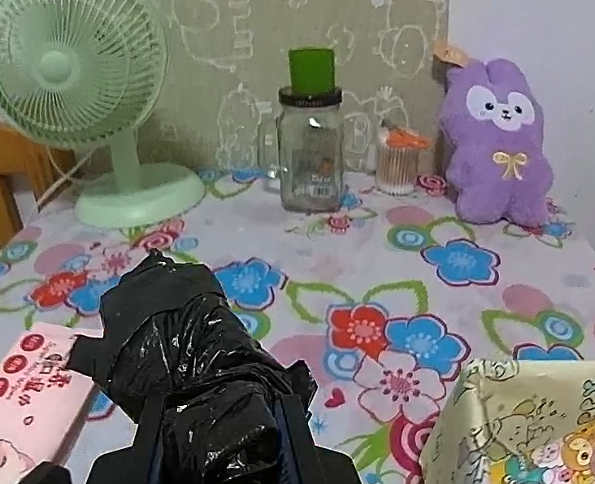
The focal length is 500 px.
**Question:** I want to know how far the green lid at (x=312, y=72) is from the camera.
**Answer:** 20.9 in.

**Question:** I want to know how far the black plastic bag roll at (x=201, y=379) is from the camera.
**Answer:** 4.6 in.

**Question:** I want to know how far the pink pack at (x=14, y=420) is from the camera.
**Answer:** 4.9 in.

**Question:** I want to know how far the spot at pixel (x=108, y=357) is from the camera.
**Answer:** 5.0 in.

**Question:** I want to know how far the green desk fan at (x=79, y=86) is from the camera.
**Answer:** 17.8 in.

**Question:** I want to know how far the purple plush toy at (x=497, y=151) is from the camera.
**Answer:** 21.8 in.

